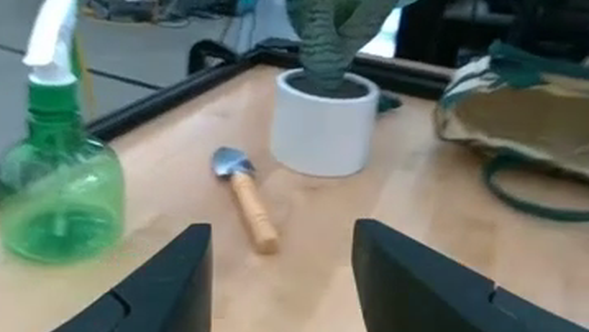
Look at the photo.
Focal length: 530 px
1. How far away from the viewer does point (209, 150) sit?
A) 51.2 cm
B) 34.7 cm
A
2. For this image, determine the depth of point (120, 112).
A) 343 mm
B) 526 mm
B
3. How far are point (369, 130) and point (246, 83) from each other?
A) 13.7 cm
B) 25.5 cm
B
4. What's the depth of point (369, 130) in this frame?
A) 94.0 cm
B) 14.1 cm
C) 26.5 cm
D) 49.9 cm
D
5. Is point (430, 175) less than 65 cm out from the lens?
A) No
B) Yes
B
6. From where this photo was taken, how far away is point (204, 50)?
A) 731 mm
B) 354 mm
A
